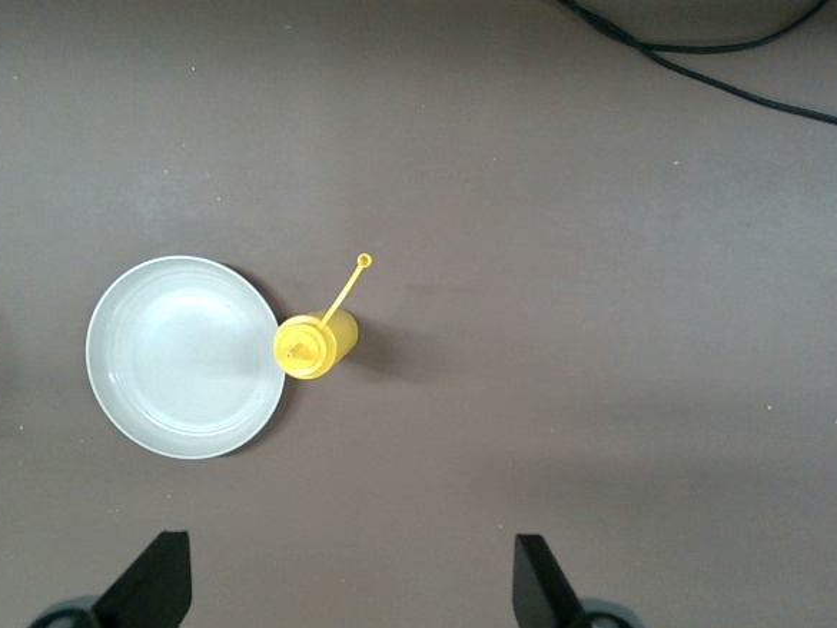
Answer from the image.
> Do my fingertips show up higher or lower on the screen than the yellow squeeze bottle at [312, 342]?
lower
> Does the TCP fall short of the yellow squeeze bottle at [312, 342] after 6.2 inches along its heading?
yes
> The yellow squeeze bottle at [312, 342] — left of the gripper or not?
yes
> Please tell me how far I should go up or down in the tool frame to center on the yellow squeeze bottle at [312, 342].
up 1.4 inches
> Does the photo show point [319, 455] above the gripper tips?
yes
